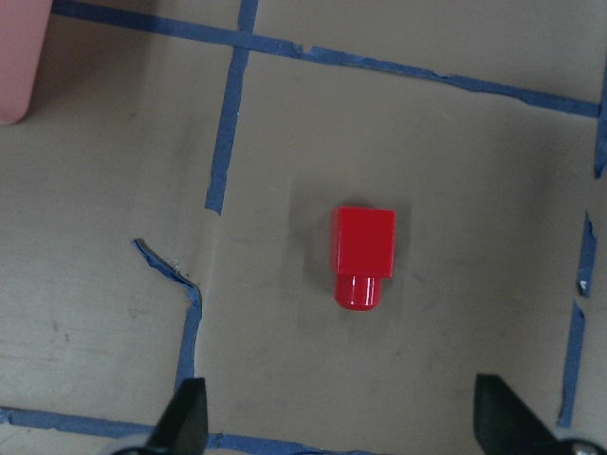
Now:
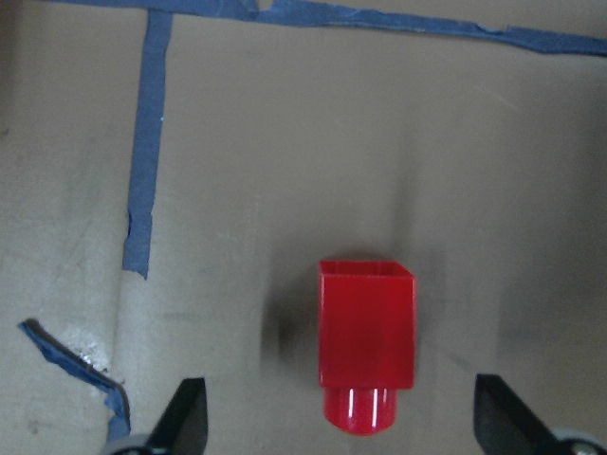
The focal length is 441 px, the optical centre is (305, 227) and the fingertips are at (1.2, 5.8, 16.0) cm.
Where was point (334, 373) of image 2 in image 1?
[345, 265]
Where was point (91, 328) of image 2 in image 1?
[181, 246]
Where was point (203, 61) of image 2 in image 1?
[266, 81]
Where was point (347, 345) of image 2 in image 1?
[354, 248]
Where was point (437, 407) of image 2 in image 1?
[404, 306]
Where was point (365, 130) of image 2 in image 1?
[364, 130]
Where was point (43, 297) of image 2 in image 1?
[150, 224]
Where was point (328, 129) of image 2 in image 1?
[341, 128]
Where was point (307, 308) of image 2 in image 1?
[323, 239]
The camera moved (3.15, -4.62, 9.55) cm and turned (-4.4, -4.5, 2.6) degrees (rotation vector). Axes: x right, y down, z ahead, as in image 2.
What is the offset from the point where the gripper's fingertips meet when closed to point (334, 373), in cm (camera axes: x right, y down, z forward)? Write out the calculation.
Match in image 1: (345, 265)
Lens distortion: small
With the camera's turn undone = (345, 265) rotated by (4.4, 4.5, -2.6) degrees = (381, 229)
Parallax in y = 229 − 373 = -144 px
Pixels from centre = 229 − 227 = 2 px
Depth = (focal length × move down − pixels from centre × move ahead) ÷ parallax = (441 × (-4.62) − 2 × 9.55) ÷ (-144) = (-2037.42 − 19.1) ÷ (-144) = -2056.52 ÷ (-144) = 14.3 cm
Right of the camera = (x − centre x) × depth ÷ focal length = (334 − 305) × 14.3 ÷ 441 = 0.9 cm
Down from the camera = (y − centre y) × depth ÷ focal length = (373 − 227) × 14.3 ÷ 441 = 4.7 cm
From the fingertips = (right, down, depth) − fingertips = (0.9, 4.7, 14.3) − (1.2, 5.8, 16.0) = (-0.3, -1.1, -1.7) cm
Is that point where the fingertips would close? maybe
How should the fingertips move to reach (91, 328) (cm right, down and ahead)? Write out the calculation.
Match in image 1: (181, 246)
Lens distortion: small
With the camera's turn undone = (181, 246) rotated by (4.4, 4.5, -2.6) degrees = (218, 217)
Parallax in x = 218 − 91 = 127 px
Pixels from centre = 218 − 305 = -87 px
Depth = (focal length × move right − pixels from centre × move ahead) ÷ parallax = (441 × 3.15 − (-87) × 9.55) ÷ 127 = (1389.15 − (-830.85)) ÷ 127 = 2220 ÷ 127 = 17.5 cm
Right of the camera = (x − centre x) × depth ÷ focal length = (91 − 305) × 17.5 ÷ 441 = -8.5 cm
Down from the camera = (y − centre y) × depth ÷ focal length = (328 − 227) × 17.5 ÷ 441 = 4.0 cm
From the fingertips = (right, down, depth) − fingertips = (-8.5, 4.0, 17.5) − (1.2, 5.8, 16.0) = (-9.7, -1.8, 1.5) cm
Is that point where the fingertips would close? no
